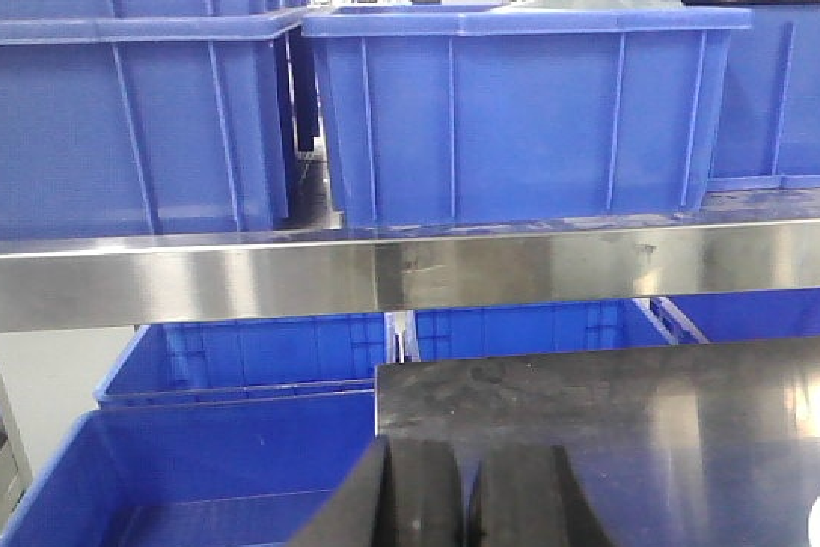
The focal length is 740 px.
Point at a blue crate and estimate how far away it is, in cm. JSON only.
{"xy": [531, 113], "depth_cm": 61.3}
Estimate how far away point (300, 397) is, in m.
1.09
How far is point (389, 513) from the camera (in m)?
0.10
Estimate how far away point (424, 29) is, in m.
0.56
